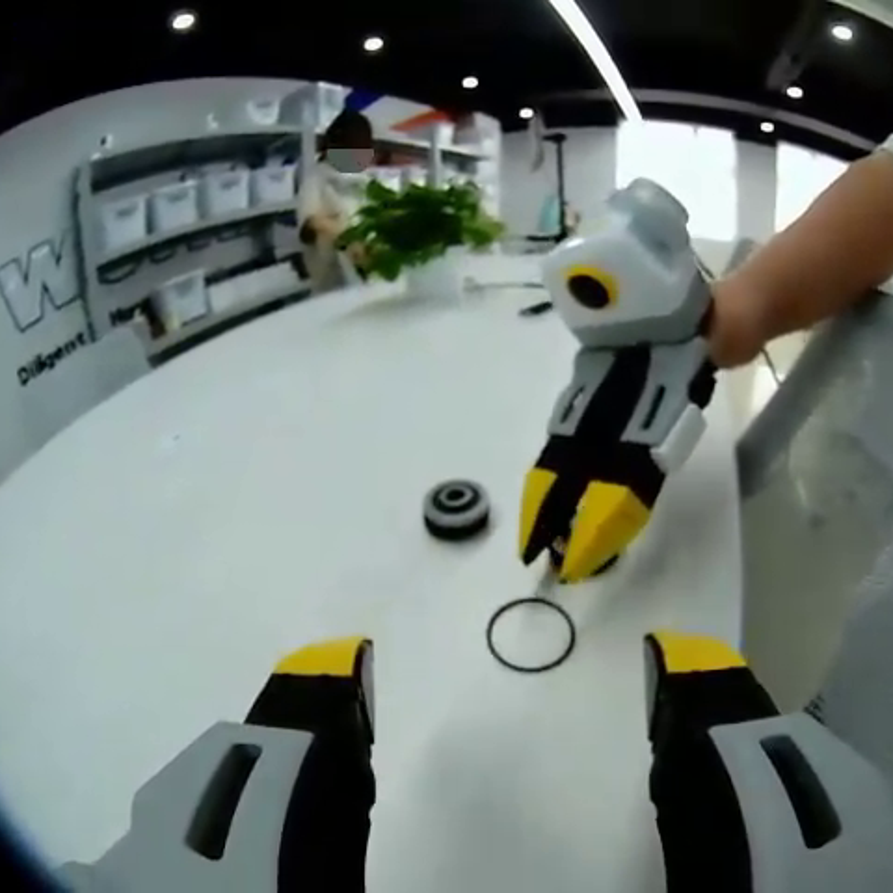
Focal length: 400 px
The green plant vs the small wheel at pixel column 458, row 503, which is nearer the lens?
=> the small wheel
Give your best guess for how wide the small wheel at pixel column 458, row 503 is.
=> 1.6 inches
